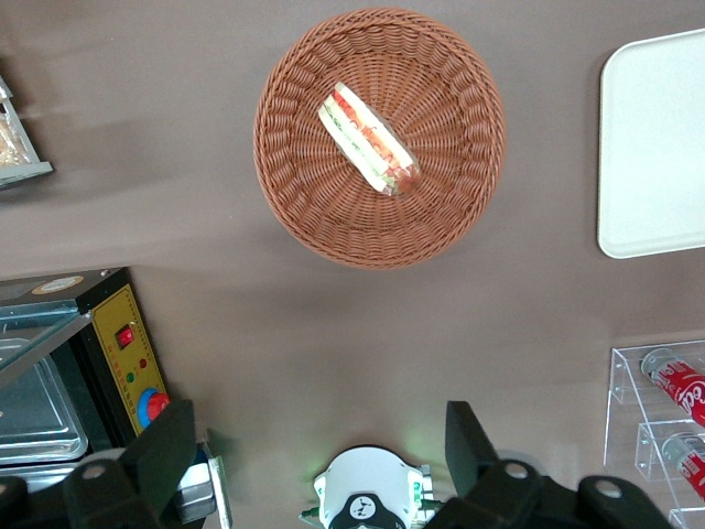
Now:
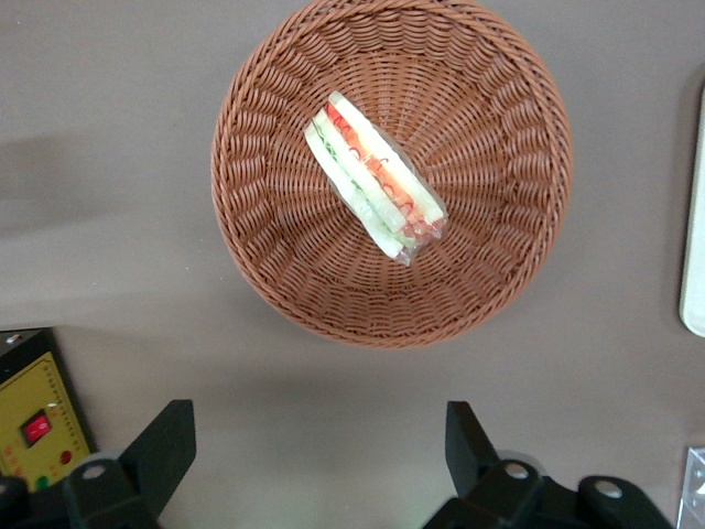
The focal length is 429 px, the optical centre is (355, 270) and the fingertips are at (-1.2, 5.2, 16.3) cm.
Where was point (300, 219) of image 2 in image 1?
[315, 176]
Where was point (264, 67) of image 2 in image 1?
[290, 66]
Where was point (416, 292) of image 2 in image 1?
[401, 229]
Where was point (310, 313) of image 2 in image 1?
[324, 244]
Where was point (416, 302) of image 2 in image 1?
[401, 236]
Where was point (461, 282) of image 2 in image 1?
[433, 220]
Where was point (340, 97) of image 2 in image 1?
[343, 86]
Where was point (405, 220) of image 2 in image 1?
[387, 166]
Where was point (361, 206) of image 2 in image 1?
[359, 160]
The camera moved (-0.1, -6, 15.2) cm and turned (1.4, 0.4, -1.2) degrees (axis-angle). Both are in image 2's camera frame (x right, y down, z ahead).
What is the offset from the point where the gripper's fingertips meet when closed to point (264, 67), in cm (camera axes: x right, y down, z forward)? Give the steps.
Match in image 1: (290, 66)
Lens distortion: small
With the camera's turn undone = (290, 66) rotated by (-1.4, -0.4, 1.2) degrees = (292, 77)
Parallax in x = 292 - 264 = 28 px
Pixels from centre = 292 - 355 = -63 px
Depth = (focal length · move right - pixels from centre · move ahead) / parallax = (429 · (-0.1) - (-63) · 15.2) / 28 = (-42.9 - (-957.6)) / 28 = 914.7 / 28 = 32.7 cm
Right of the camera = (x - centre x) · depth / focal length = (264 - 355) · 32.7 / 429 = -6.9 cm
Down from the camera = (y - centre y) · depth / focal length = (67 - 270) · 32.7 / 429 = -15.5 cm
From the fingertips = (right, down, depth) - fingertips = (-6.9, -15.5, 32.7) - (-1.2, 5.2, 16.3) = (-5.7, -20.7, 16.4) cm
Between the fingers? no
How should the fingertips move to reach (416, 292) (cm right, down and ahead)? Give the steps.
Match in image 1: (401, 229)
Lens distortion: small
With the camera's turn undone = (401, 229) rotated by (-1.4, -0.4, 1.2) degrees = (399, 241)
Parallax in y = 241 - 292 = -51 px
Pixels from centre = 241 - 270 = -29 px
Depth = (focal length · move down - pixels from centre · move ahead) / parallax = (429 · (-6) - (-29) · 15.2) / (-51) = (-2574 - (-440.8)) / (-51) = -2133.2 / (-51) = 41.8 cm
Right of the camera = (x - centre x) · depth / focal length = (416 - 355) · 41.8 / 429 = 5.9 cm
Down from the camera = (y - centre y) · depth / focal length = (292 - 270) · 41.8 / 429 = 2.1 cm
From the fingertips = (right, down, depth) - fingertips = (5.9, 2.1, 41.8) - (-1.2, 5.2, 16.3) = (7.1, -3.1, 25.5) cm
Between the fingers? no
